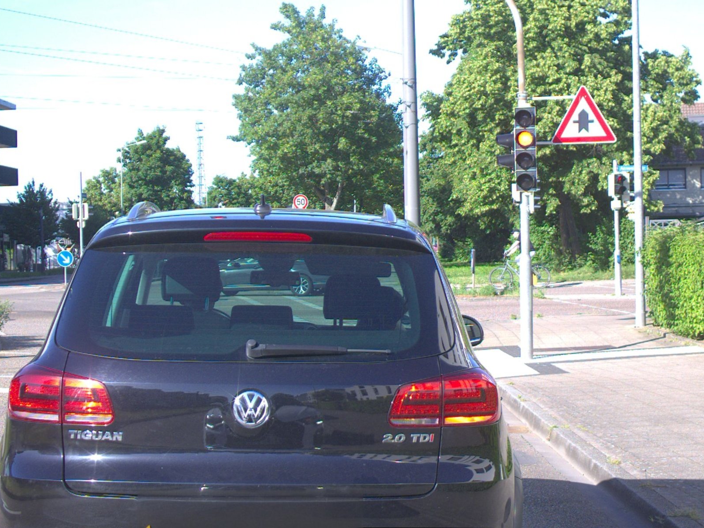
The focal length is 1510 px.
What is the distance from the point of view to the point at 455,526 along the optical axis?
4.82 metres

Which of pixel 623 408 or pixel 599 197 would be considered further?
pixel 599 197

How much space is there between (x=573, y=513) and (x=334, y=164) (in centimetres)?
5933

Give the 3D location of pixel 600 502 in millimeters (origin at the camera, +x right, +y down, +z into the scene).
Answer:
(1543, 1475, 9381)

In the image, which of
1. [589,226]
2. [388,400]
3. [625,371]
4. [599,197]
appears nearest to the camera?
[388,400]

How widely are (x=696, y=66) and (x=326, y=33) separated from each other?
2284 cm

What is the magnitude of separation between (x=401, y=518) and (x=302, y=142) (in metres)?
62.9

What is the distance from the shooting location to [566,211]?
163 feet

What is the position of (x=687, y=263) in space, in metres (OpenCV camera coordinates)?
(4.70, -0.01, 21.17)

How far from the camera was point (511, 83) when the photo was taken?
172 ft

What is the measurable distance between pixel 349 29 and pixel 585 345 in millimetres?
48312

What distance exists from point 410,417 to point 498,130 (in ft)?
147

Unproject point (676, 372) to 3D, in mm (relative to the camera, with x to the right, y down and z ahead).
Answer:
(3660, 1210, 17013)

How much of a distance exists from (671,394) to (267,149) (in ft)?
182

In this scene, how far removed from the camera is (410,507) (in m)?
4.83

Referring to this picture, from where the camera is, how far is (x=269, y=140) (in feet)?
233

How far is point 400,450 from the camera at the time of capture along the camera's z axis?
470 cm

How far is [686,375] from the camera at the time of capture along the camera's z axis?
16308mm

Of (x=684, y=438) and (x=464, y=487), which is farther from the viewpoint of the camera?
(x=684, y=438)

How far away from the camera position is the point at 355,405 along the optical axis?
4665 mm

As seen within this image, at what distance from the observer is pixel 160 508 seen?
459 centimetres

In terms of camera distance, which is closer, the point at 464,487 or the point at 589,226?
the point at 464,487

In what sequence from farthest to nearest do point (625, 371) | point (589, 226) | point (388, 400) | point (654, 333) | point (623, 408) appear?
point (589, 226) → point (654, 333) → point (625, 371) → point (623, 408) → point (388, 400)
